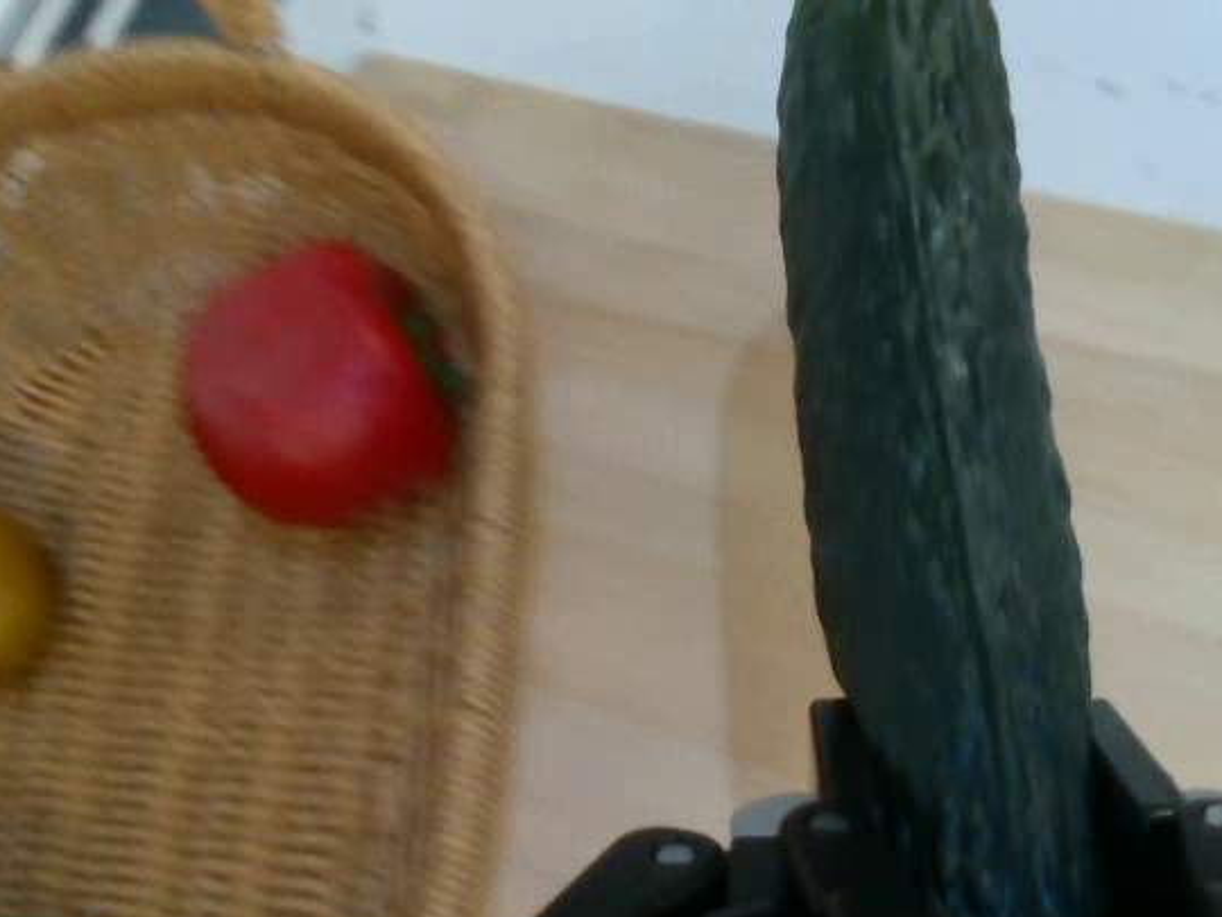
Is the red fruit more than 0.03 meters wide, edge to edge? yes
checking depth order, the red fruit or the cucumber at (937, 499) nearer the camera? Between the cucumber at (937, 499) and the red fruit, the nearer to the camera turns out to be the cucumber.
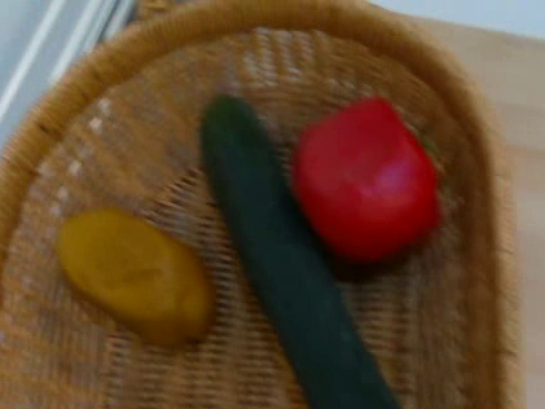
Is the yellow-brown potato more than 0.11 meters wide, edge to edge? no
